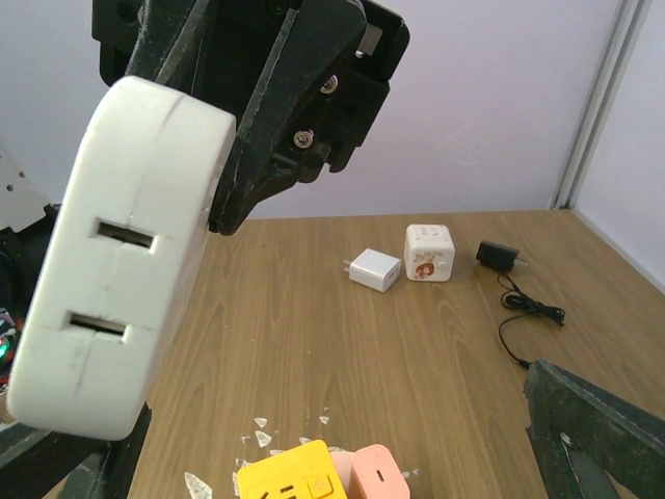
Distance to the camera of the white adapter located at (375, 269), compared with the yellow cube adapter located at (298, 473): farther.
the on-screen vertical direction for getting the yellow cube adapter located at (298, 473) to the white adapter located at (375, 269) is up
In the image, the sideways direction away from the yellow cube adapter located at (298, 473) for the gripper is right.
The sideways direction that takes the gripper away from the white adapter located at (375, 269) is left.
